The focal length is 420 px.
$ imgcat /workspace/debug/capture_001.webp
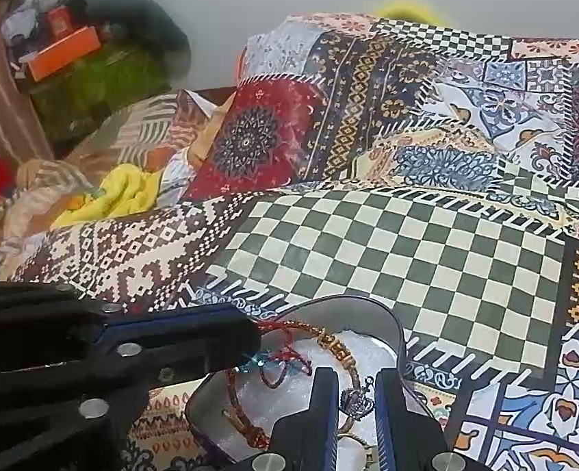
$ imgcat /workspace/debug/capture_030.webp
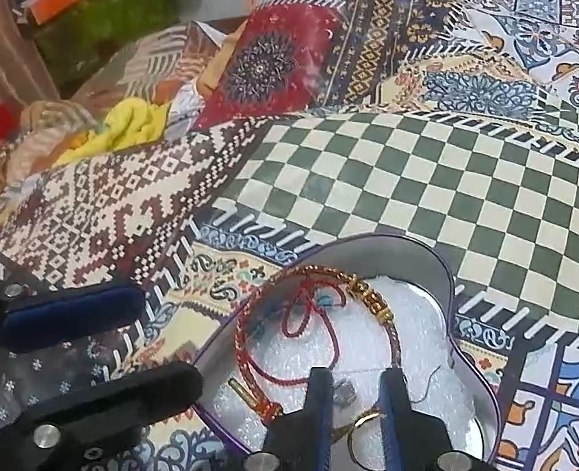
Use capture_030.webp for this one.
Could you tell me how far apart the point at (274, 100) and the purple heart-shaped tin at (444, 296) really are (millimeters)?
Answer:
Around 420 mm.
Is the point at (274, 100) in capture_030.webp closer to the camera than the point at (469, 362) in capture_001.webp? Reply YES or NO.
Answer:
NO.
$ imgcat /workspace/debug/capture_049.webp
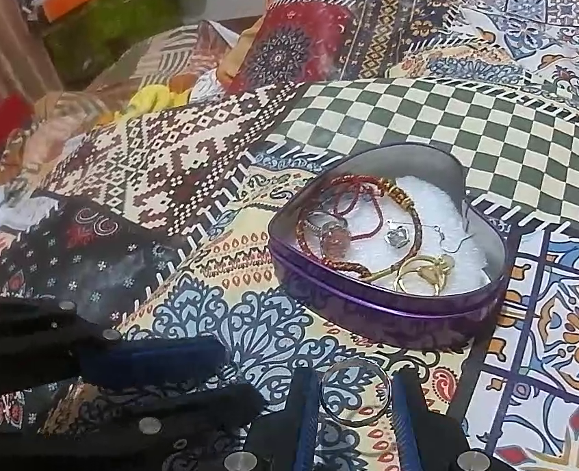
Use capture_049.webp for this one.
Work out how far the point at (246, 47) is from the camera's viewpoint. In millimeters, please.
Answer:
Around 659 mm.
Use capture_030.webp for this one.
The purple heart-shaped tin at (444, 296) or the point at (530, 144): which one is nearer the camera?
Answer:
The purple heart-shaped tin at (444, 296).
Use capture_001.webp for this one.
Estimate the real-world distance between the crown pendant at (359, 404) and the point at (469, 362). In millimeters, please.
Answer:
Around 66 mm.
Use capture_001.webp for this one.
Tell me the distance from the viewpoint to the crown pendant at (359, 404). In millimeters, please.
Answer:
Around 164 mm.
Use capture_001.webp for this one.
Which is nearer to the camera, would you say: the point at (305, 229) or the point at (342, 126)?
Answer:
The point at (305, 229).
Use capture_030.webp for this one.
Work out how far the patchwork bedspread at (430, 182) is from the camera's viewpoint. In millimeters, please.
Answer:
Around 205 mm.
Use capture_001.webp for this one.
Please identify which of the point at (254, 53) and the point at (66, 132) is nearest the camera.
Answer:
The point at (254, 53).
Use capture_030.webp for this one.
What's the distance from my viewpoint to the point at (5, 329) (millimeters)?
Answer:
Around 113 mm.
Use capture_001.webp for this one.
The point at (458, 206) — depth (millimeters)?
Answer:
Around 257 mm.
